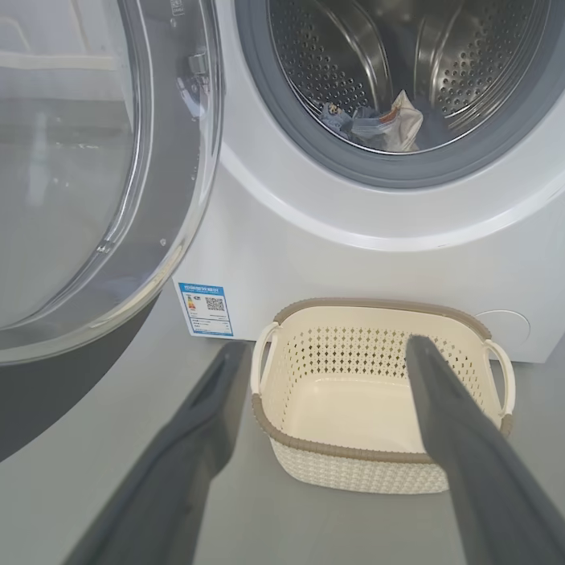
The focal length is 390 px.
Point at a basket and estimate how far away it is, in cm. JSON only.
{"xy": [333, 400], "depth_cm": 56.3}
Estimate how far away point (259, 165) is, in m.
0.436
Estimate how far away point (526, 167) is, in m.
0.420
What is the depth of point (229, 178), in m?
0.430
